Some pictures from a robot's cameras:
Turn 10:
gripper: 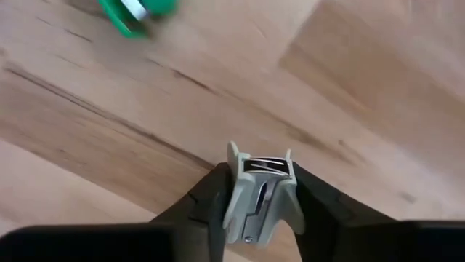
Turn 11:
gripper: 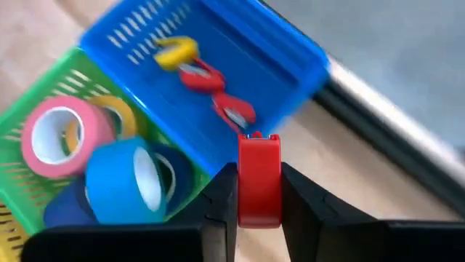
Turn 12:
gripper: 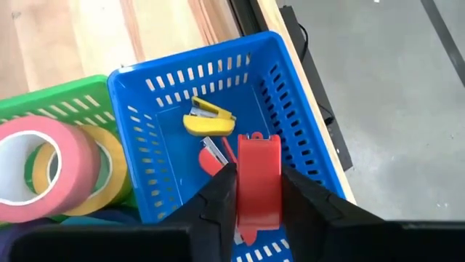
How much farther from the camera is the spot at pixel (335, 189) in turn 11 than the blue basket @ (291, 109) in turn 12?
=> 38 millimetres
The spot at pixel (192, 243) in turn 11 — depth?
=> 36 millimetres
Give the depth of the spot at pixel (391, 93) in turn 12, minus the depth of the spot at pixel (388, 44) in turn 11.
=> 924 millimetres
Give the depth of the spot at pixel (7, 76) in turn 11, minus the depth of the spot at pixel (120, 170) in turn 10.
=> 123 millimetres
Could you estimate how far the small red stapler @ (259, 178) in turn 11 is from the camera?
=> 92 millimetres
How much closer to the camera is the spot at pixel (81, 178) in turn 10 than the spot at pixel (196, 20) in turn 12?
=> 92 millimetres
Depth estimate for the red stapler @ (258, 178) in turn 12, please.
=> 91 millimetres
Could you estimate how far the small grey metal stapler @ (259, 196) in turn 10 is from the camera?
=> 89 millimetres
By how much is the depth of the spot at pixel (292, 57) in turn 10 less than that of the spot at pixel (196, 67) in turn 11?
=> 119 millimetres
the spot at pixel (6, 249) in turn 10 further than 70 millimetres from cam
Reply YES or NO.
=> NO
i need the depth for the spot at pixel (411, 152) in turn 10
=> 107 millimetres
